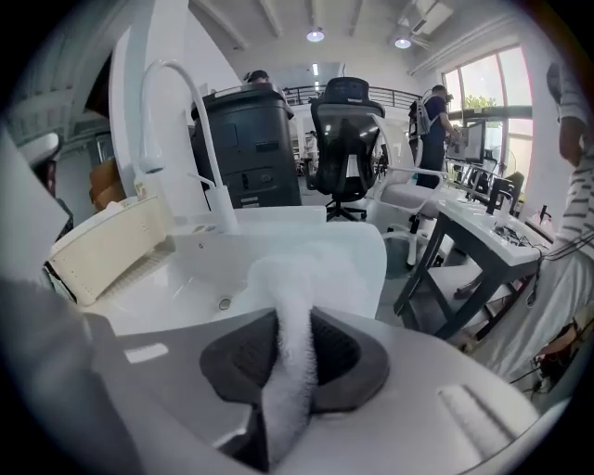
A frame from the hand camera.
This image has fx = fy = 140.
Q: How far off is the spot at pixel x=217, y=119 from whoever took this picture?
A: 0.542 m
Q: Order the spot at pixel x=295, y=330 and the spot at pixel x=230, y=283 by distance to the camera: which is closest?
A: the spot at pixel x=295, y=330
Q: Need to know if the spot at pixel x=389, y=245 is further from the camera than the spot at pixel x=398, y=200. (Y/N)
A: Y
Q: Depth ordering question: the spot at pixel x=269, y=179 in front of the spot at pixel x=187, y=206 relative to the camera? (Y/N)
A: N
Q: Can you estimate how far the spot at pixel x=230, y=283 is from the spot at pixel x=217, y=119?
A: 0.797 m
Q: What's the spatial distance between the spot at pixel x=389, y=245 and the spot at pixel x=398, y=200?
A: 0.409 m
